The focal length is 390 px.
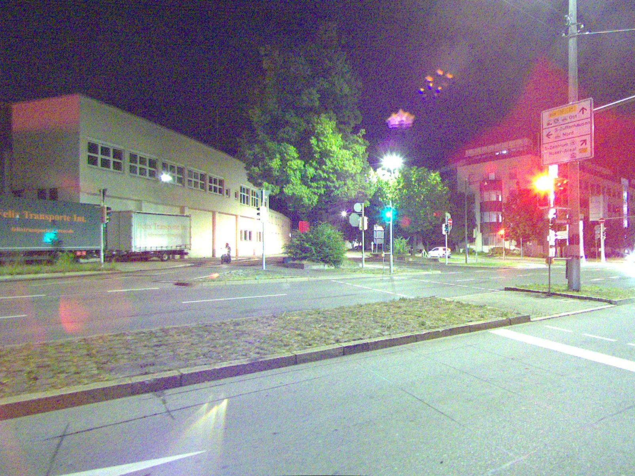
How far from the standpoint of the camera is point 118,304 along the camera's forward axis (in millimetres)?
8776

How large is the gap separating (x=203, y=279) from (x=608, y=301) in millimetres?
12072

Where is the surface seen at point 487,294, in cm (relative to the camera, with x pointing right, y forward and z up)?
(482, 1094, -154)

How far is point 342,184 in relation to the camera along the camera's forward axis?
2337 centimetres

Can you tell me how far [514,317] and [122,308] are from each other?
8045 millimetres

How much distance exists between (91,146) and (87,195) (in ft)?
19.3

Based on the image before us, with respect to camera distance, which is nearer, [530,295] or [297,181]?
[530,295]

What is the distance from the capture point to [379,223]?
53.9 m

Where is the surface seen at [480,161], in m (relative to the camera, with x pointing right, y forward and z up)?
(29.45, 69.90, 13.20)

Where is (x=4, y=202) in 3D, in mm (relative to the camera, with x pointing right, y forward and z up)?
(-16716, 21263, 1822)

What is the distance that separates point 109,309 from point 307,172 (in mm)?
15822

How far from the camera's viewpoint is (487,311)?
24.2ft

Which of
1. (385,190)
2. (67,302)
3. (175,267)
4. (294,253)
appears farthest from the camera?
(385,190)

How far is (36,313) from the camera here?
7689 millimetres

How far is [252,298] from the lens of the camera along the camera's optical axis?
1011 centimetres

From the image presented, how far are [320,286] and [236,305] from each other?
444 centimetres

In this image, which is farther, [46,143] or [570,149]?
[46,143]

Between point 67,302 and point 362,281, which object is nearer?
point 67,302

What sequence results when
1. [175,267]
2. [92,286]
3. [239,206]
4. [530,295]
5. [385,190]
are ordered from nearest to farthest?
1. [530,295]
2. [92,286]
3. [175,267]
4. [385,190]
5. [239,206]

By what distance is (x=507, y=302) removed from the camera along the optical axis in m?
9.66

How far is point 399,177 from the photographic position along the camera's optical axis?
40.0m

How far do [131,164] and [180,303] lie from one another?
34.9m

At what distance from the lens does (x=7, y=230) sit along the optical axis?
21.4 meters
